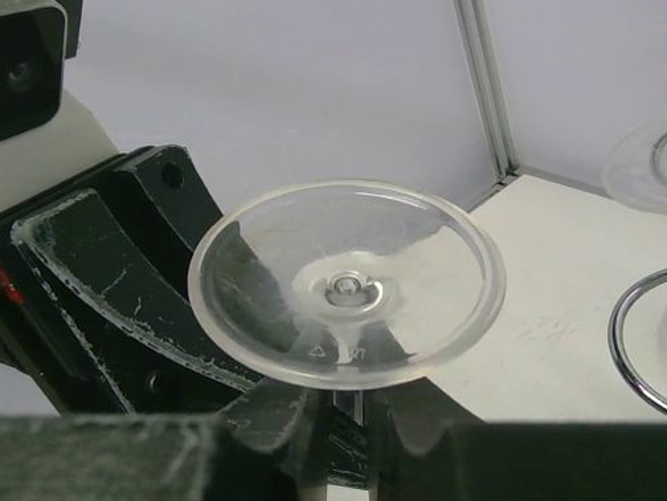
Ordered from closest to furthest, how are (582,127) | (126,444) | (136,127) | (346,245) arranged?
(126,444) < (346,245) < (136,127) < (582,127)

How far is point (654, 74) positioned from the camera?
593 millimetres

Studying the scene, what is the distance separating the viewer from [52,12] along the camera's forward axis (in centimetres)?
13.4

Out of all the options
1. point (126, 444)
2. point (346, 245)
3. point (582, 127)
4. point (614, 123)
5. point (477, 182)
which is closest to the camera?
point (126, 444)

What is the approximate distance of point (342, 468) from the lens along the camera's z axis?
0.473 feet

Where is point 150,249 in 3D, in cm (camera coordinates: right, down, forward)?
(-5.7, 0.0, 16.2)

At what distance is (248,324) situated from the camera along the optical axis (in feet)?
0.347

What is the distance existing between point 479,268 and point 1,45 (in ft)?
0.411

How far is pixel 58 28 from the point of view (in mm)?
139

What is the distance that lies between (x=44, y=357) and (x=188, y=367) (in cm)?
4.7

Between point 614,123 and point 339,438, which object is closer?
point 339,438

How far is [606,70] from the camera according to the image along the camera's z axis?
644mm

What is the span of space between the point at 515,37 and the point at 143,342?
29.82 inches

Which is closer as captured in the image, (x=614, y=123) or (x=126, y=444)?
(x=126, y=444)

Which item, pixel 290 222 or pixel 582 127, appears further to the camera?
pixel 582 127

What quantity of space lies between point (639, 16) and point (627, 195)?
49.8 centimetres

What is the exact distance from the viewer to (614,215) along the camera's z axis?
68.5 centimetres

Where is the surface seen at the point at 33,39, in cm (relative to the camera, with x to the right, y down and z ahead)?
(-7.6, -5.3, 13.5)

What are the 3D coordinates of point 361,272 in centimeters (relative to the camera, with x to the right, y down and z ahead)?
(0.7, 0.5, 11.9)

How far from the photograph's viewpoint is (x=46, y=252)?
0.430 feet

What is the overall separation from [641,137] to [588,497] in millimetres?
232

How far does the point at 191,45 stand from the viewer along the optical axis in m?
0.625

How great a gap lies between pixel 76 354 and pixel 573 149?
2.553 feet
